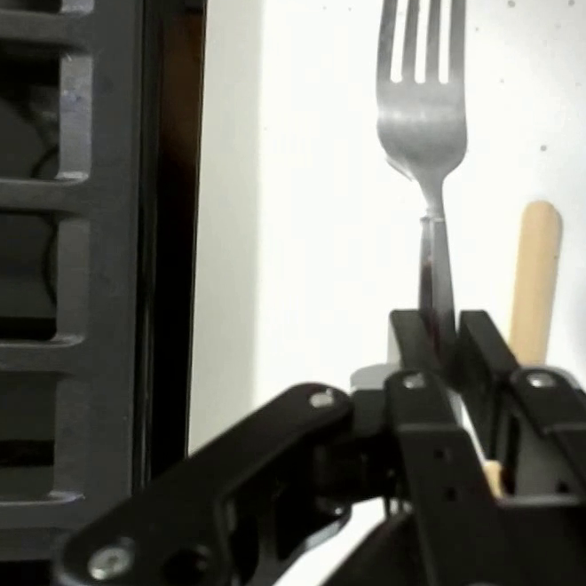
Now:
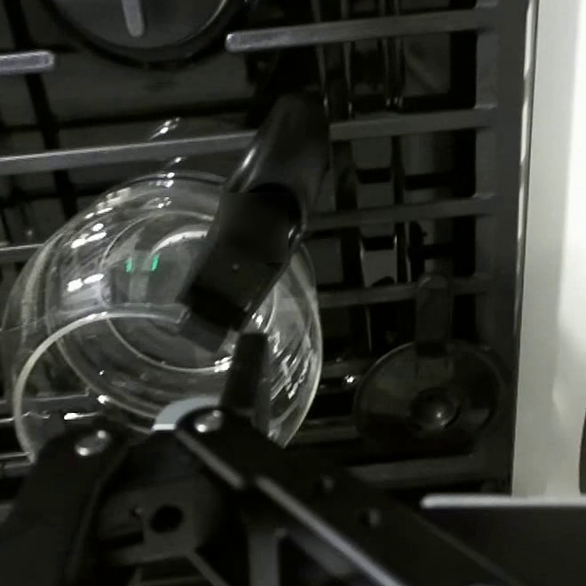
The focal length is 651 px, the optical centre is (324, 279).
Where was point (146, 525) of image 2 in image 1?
on the gripper
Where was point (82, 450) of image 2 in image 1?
on the gripper
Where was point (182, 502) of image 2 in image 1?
on the gripper
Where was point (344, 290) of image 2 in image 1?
out of view
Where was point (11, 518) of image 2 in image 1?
on the gripper
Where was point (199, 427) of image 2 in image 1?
on the gripper
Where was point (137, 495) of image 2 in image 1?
on the gripper
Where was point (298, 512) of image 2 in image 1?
on the gripper
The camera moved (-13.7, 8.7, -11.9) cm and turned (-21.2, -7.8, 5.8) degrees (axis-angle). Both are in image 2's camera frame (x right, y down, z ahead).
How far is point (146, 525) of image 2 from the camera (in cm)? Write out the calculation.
Same point in image 1: it moves with the camera, so can't triangulate
Depth ≈ 11.2 cm
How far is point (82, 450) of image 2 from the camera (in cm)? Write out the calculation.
Same point in image 1: it moves with the camera, so can't triangulate
Depth ≈ 10.4 cm
